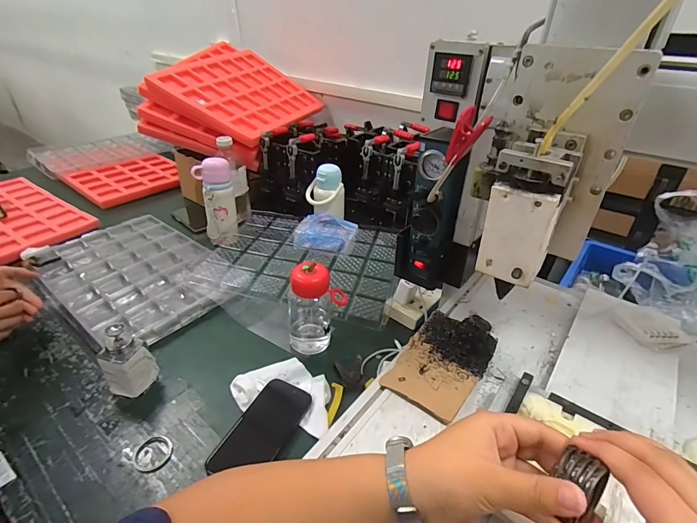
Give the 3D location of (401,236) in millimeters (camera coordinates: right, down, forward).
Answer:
(87, -41, 618)

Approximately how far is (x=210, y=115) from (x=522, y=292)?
90.5 centimetres

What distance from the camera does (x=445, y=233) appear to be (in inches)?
22.90

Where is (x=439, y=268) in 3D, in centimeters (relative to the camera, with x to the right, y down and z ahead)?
(14.4, 1.2, 59.7)

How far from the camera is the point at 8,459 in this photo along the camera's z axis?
50.2 centimetres

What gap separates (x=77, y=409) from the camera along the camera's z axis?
1.860ft

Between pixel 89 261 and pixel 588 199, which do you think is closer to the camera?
pixel 588 199

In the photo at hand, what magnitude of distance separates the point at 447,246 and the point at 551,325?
18.9 centimetres

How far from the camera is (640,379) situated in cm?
44.7

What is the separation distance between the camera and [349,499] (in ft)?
0.939

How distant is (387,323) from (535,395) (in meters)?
0.357

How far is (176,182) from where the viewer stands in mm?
1237

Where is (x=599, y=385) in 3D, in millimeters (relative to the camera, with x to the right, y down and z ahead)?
(291, 144, 436)

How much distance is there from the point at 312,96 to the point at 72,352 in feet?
3.615

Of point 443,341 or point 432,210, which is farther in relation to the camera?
point 432,210

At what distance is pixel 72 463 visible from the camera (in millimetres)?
502

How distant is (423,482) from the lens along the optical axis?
25.2cm

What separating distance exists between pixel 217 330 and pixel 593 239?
2.857 ft

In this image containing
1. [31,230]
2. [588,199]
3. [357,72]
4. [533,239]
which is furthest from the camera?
[357,72]

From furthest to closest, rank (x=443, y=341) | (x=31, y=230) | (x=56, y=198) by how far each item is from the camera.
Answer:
(x=56, y=198) → (x=31, y=230) → (x=443, y=341)

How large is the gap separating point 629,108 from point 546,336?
319 millimetres

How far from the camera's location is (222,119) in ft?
3.394
